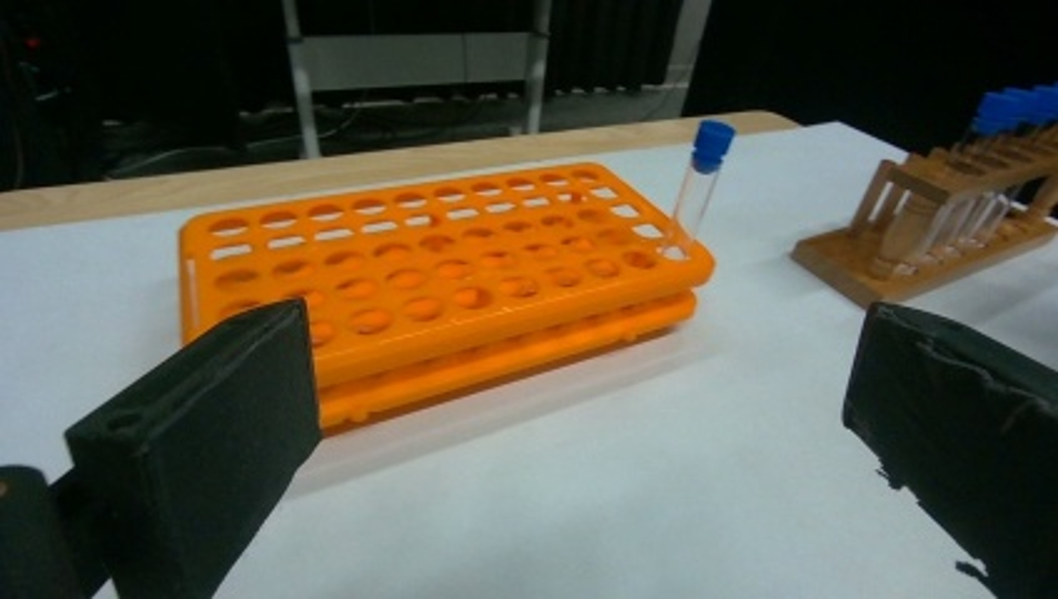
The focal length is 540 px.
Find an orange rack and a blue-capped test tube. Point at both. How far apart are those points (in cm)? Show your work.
Orange rack: pixel (472, 278), depth ≈ 24.7 cm
Blue-capped test tube: pixel (714, 136), depth ≈ 23.4 cm
Gap in the image plane ≈ 12.2 cm
Depth gap = 24.7 − 23.4 = 1.3 cm
Distance = √(gap in the image plane² + depth gap²) = √(12.2² + 1.3²) = 12.3 cm
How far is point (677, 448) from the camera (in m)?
0.244
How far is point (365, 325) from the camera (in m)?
0.223
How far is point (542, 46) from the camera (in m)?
1.754
